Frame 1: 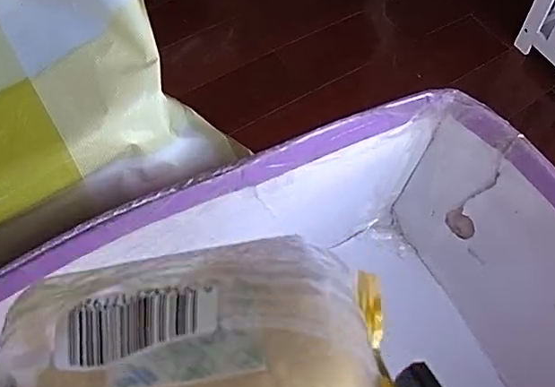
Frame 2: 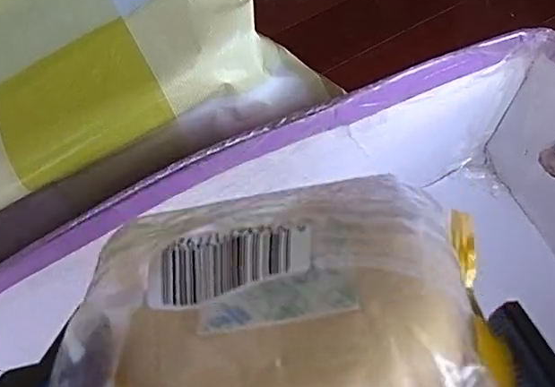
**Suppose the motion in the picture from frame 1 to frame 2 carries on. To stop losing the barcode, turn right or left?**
right

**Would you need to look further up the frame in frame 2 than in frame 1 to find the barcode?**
yes

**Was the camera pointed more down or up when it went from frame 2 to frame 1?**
up

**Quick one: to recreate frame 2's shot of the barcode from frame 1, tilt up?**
no

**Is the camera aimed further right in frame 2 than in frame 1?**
no

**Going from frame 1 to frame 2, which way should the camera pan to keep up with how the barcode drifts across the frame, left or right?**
right

